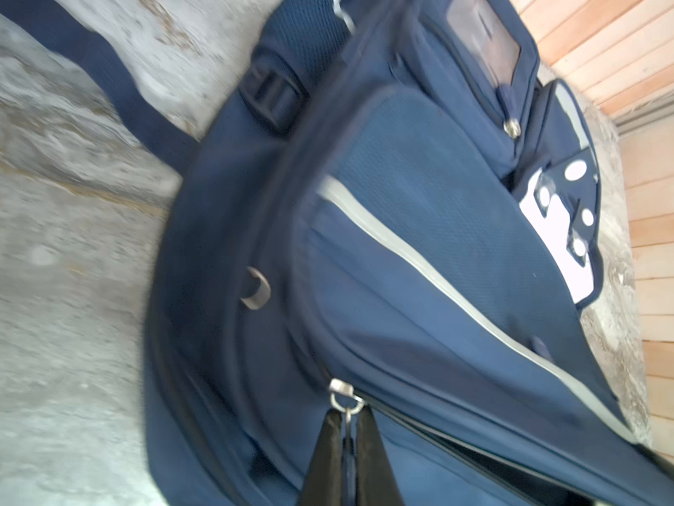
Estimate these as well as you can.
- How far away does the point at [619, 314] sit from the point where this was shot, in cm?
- approximately 48.5 cm
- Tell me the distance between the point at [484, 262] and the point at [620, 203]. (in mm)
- approximately 643 mm
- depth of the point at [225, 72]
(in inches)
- approximately 8.4 in
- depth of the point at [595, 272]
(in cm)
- approximately 24.4 cm
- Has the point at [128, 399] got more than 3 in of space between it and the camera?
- yes
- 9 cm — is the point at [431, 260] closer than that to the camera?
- no
